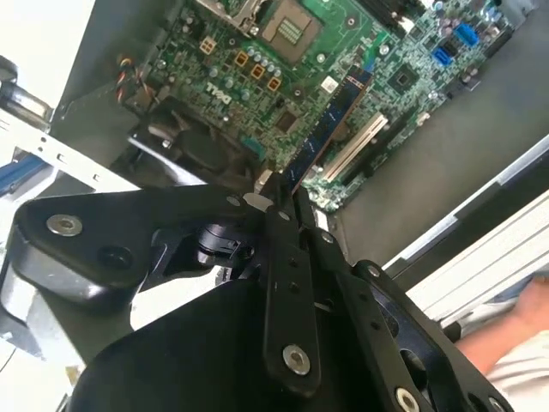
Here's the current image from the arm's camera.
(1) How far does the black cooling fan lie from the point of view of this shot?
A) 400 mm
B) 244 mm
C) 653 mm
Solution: B) 244 mm
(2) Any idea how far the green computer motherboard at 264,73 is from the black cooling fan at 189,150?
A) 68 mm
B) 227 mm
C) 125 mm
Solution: C) 125 mm
